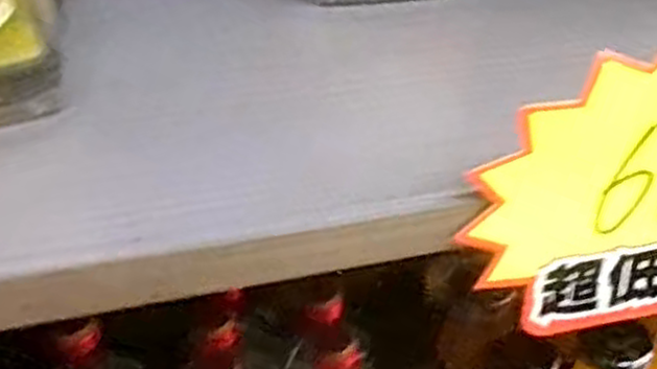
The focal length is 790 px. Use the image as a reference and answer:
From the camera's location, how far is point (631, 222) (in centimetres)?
24.6

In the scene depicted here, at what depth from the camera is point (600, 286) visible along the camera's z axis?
0.259 metres

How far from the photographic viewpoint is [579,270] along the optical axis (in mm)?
254

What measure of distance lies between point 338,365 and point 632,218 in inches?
8.75

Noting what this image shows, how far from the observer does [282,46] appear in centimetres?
41.0

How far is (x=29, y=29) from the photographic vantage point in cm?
26.5

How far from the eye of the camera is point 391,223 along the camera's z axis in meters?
0.232

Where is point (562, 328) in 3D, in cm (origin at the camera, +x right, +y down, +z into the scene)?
(8.1, 5.0, 26.6)

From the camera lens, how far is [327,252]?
0.765 feet

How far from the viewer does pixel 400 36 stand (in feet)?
1.391

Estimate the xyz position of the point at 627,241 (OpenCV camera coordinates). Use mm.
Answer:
(98, 19, 250)

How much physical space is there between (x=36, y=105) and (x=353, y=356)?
217 mm

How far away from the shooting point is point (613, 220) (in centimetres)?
24.3

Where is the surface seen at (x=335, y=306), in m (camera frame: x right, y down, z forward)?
(0.005, 0.070, 0.457)
